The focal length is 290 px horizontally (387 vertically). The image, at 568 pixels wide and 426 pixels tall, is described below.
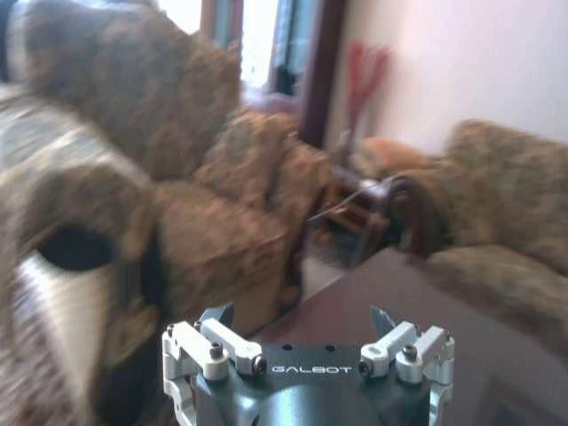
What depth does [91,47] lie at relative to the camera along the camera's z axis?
1.038 meters

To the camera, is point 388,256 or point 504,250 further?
point 504,250

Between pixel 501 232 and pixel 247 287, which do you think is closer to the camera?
pixel 247 287

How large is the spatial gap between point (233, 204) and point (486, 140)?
5.207ft

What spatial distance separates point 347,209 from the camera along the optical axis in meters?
1.881

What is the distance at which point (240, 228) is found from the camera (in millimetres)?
1168

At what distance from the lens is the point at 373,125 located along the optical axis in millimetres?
2530

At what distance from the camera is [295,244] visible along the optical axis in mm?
1286

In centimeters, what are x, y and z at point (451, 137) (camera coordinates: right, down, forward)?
(109.3, -38.4, 190.4)

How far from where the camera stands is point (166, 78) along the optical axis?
1333 mm

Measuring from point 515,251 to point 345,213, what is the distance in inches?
38.44

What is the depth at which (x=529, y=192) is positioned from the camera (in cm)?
163.0

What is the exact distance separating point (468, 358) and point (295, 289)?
2.779 ft

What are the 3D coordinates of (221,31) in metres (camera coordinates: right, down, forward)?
(-0.742, -1.558, 3.269)

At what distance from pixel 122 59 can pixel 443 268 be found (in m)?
1.630

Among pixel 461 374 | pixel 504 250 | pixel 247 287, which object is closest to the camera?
pixel 461 374

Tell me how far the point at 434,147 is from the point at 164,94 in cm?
192.8

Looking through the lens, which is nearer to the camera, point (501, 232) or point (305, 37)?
point (501, 232)

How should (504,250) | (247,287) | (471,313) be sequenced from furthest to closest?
(504,250) → (247,287) → (471,313)

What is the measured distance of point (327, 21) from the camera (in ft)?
8.033

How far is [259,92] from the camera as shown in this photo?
2.850 m

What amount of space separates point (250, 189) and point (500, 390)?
3.223ft

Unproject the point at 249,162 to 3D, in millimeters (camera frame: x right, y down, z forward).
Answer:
(-167, -174, 1300)
